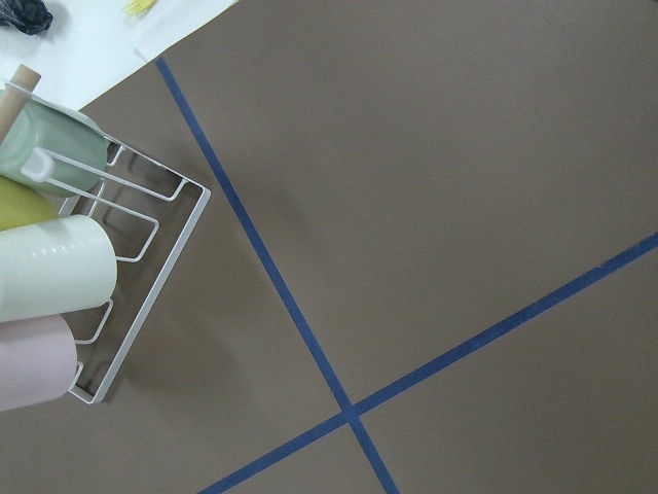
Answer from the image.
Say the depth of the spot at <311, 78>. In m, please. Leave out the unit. 0.454
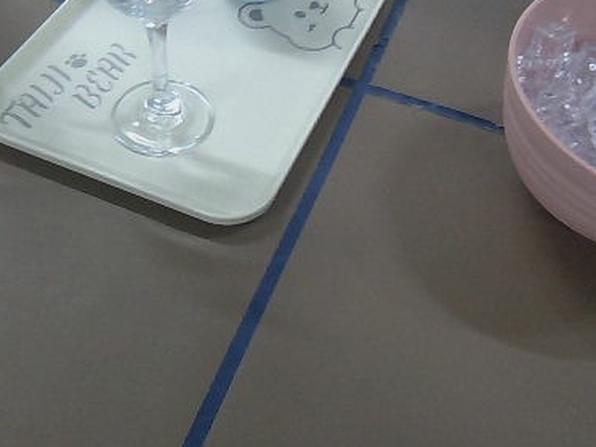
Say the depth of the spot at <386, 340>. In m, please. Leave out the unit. 0.434
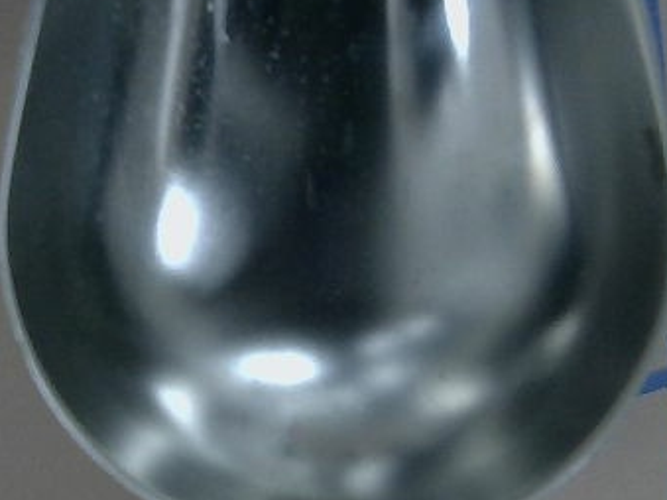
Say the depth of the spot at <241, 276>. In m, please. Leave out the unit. 0.106
